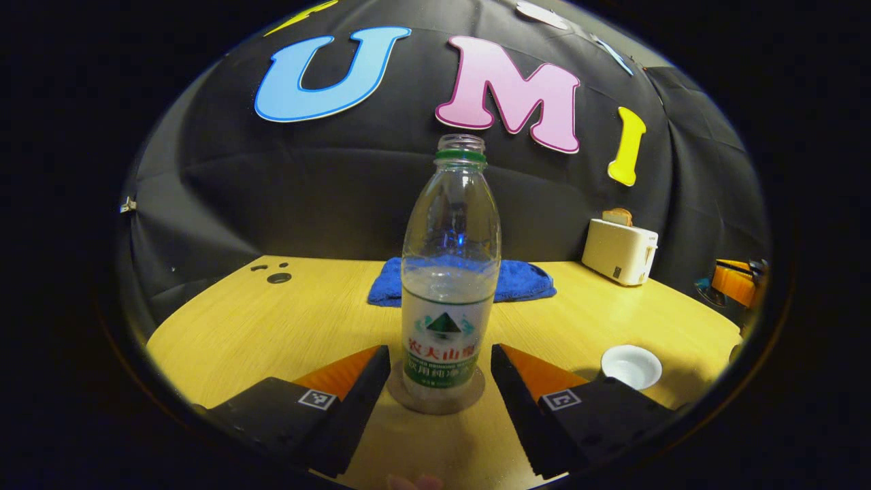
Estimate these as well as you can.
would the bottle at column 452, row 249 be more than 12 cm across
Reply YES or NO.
NO.
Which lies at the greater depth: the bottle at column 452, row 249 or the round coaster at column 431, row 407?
The round coaster is further away.
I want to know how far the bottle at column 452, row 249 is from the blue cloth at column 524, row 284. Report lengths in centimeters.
Roughly 31.9 cm.
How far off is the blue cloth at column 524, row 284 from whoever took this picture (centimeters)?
I'd say 38.5 cm.
